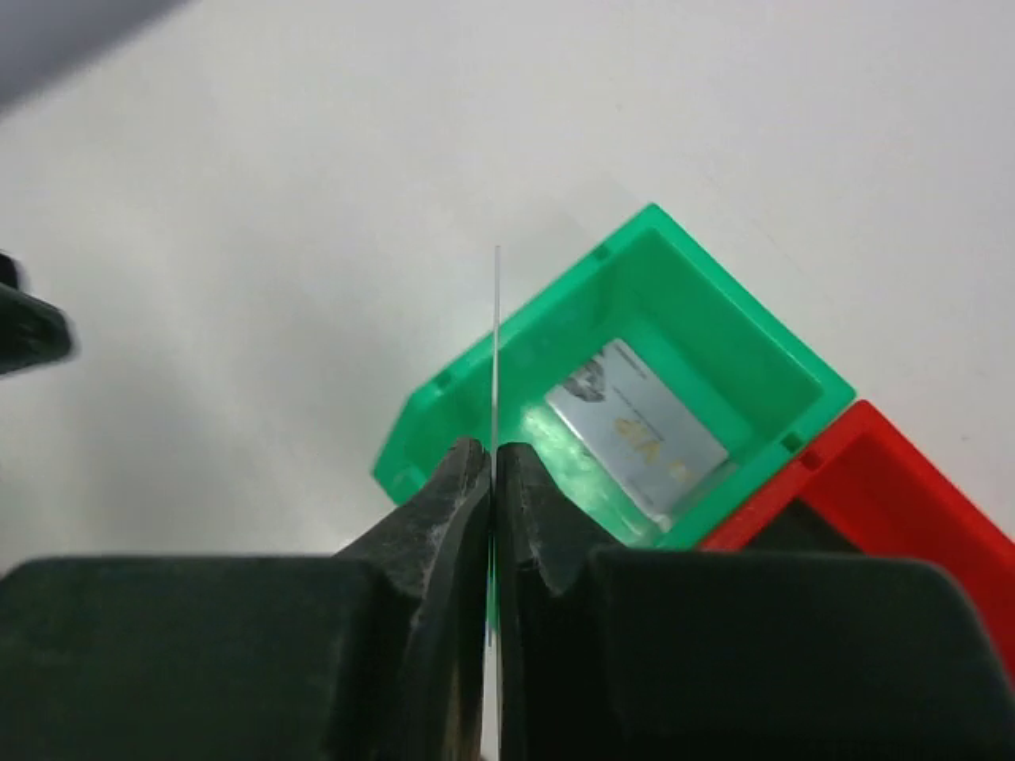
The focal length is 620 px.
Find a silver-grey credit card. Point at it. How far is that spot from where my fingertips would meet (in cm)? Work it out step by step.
Where the fingertips would meet: pixel (492, 462), depth ~ 14.9 cm
Silver-grey credit card: pixel (651, 443), depth ~ 31.9 cm
Forward = object depth - fingertip depth = 31.9 - 14.9 = 17.0 cm
Right of the fingertips ~ 7.9 cm
Down from the fingertips ~ 1.1 cm
Distance = sqrt(forward**2 + right**2 + down**2) = sqrt(17.0**2 + 7.9**2 + 1.1**2) = 18.8 cm
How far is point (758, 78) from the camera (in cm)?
36.7
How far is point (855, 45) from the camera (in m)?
0.366
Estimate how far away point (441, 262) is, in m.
0.359
